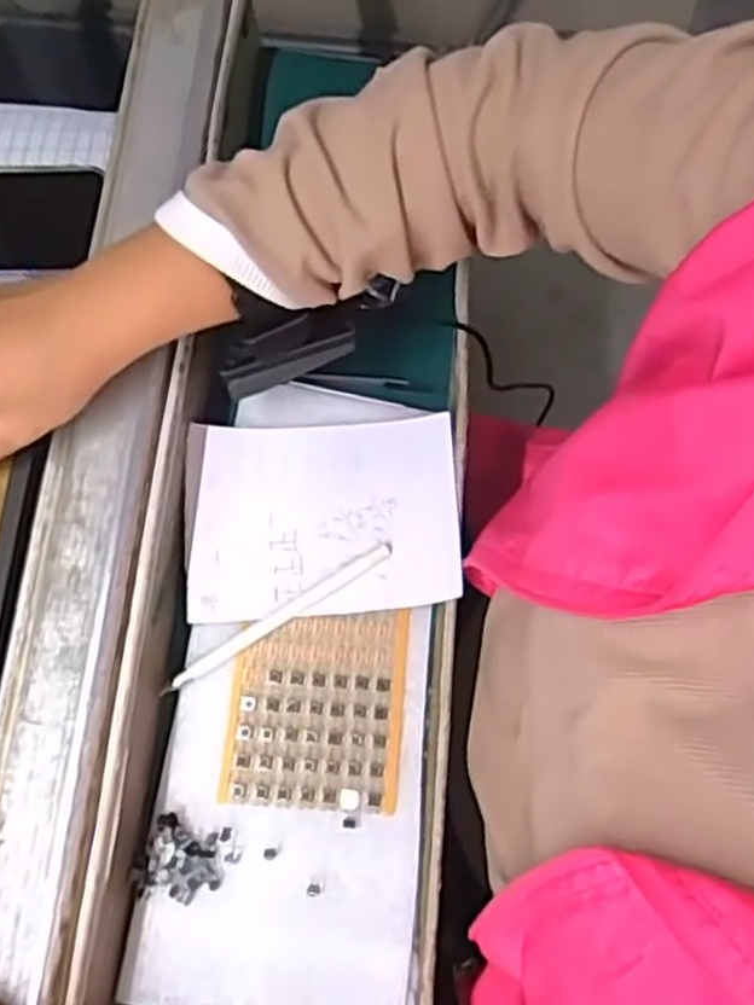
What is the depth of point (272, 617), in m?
0.439
